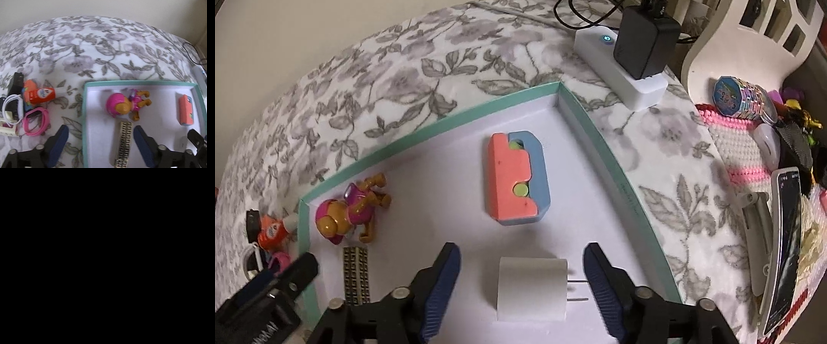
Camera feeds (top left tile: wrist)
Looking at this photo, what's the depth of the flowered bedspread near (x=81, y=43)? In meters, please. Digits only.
0.271

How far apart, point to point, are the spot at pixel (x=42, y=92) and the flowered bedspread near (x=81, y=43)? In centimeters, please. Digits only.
17.5

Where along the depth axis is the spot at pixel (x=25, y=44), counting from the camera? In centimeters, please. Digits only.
28.8

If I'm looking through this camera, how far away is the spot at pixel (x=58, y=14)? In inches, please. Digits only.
14.7

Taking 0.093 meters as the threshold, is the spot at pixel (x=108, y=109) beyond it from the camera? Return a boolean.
true

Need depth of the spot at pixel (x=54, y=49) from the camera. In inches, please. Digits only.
10.2

